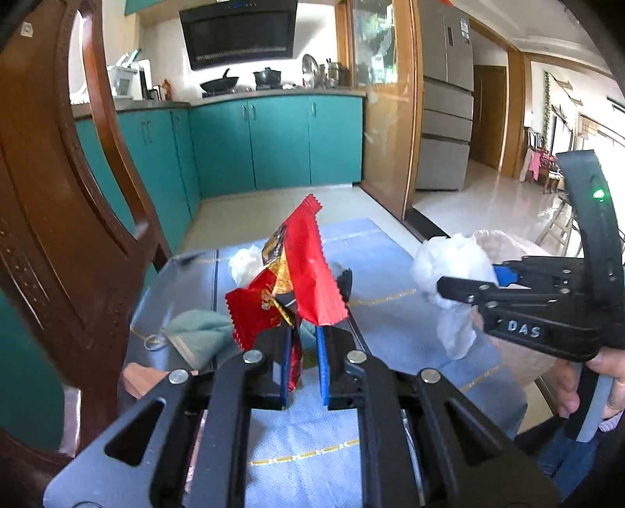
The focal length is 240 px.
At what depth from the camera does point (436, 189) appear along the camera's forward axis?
185.4 centimetres

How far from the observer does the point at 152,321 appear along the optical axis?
0.866 ft

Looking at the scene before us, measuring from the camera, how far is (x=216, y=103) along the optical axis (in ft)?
4.360

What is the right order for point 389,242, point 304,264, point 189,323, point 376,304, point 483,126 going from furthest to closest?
point 483,126 > point 389,242 > point 376,304 > point 189,323 > point 304,264

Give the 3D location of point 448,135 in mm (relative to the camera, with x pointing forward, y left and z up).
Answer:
(1574, -1223, 975)

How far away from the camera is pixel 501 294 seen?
0.107 m

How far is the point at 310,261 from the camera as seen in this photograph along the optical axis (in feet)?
0.364

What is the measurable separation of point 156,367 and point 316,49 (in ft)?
7.923

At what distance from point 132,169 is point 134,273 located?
0.168 metres

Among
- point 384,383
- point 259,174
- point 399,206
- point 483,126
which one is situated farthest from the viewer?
point 483,126

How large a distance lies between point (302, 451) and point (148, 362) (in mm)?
200

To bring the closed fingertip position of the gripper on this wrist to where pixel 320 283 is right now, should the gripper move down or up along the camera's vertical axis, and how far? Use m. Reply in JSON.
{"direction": "up", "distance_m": 0.021}

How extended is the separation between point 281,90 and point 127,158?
4.809 feet

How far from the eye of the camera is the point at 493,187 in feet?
7.163

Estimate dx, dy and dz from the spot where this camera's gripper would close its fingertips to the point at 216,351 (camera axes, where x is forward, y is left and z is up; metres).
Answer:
(0.092, 0.090, -0.069)

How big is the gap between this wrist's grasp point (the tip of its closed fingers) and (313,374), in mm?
124

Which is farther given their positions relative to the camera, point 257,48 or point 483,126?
point 483,126

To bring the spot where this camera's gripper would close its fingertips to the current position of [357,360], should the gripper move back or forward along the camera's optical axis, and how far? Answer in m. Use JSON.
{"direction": "back", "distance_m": 0.057}

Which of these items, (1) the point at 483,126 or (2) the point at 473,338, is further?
(1) the point at 483,126

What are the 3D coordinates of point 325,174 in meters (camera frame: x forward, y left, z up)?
(1.791, -0.176, 0.599)

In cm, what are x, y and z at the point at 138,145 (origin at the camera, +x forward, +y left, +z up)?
(69.7, 63.4, 40.6)

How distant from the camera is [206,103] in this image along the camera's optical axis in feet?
4.305

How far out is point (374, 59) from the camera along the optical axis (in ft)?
4.112

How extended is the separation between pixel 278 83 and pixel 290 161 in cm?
67.3

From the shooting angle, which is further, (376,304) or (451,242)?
(376,304)

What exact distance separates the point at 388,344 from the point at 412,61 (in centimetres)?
137.8

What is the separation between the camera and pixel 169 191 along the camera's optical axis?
1036 millimetres
